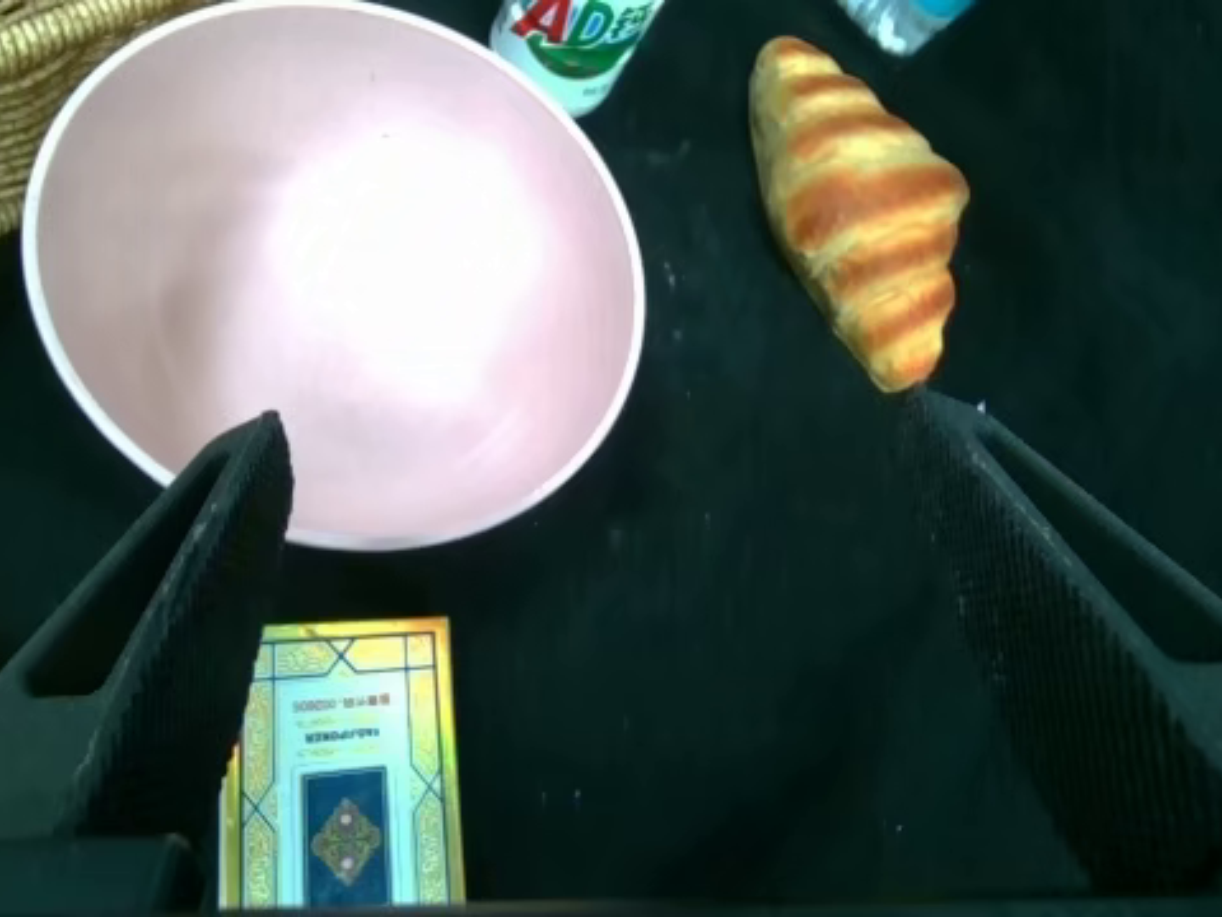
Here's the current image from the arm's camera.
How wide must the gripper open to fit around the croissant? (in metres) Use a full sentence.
Width-wise, the croissant comes in at 0.067 metres.
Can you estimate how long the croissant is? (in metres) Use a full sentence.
The longest visible dimension of the croissant is 0.137 metres.
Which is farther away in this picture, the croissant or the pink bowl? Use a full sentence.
Seen from the camera, of the croissant and the pink bowl the further one is the croissant.
